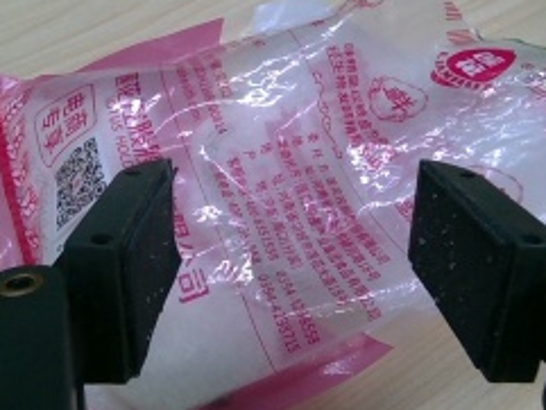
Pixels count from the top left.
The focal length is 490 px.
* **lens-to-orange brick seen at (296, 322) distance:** not visible
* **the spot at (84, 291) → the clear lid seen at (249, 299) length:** no clear lid visible
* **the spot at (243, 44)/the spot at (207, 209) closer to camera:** the spot at (207, 209)
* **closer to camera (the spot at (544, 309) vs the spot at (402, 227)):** the spot at (544, 309)
